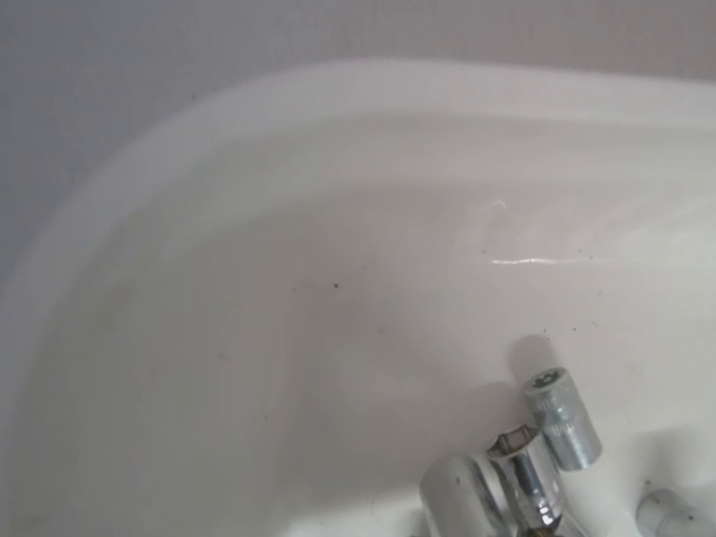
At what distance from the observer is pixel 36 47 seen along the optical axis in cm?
12.5

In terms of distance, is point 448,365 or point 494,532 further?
point 448,365

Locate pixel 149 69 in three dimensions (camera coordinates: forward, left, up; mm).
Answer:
(123, 49, 45)

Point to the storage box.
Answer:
(285,85)

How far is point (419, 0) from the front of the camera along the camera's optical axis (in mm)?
120

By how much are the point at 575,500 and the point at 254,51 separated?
0.15 metres

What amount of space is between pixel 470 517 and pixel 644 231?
0.09 meters

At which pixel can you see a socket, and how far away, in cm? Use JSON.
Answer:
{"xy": [464, 520], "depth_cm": 9.9}

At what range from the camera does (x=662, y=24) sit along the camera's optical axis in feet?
0.38

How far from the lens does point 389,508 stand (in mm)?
116

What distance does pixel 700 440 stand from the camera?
109mm

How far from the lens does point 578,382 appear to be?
0.369 feet

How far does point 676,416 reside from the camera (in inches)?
4.33

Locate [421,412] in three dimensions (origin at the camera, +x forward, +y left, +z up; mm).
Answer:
(116, -19, -39)

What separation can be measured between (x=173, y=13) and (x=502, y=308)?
111 mm

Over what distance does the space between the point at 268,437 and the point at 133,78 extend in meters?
0.09

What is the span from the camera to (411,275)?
0.380ft

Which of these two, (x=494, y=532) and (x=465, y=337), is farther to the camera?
(x=465, y=337)
